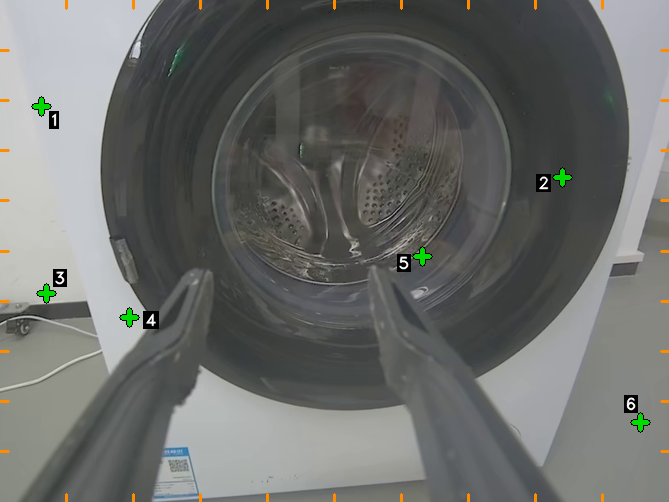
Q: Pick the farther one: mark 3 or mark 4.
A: Mark 3
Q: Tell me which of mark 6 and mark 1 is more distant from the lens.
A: Mark 6
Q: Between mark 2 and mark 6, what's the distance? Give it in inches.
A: Roughly 24.9 inches
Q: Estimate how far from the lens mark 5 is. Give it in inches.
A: Roughly 19.8 inches
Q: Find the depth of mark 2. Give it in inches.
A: Roughly 15.7 inches
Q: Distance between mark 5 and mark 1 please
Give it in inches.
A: Roughly 17.0 inches
